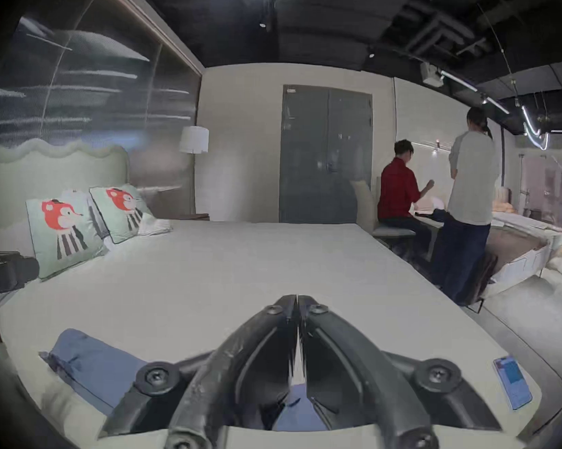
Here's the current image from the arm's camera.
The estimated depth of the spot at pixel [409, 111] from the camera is 2.415 meters.
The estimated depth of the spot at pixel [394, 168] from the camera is 1.502 meters.
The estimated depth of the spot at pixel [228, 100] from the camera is 2.538 meters.
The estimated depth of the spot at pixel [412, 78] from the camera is 2.251 meters.
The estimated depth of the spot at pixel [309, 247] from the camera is 0.914 meters.
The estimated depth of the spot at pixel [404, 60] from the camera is 2.168 meters.
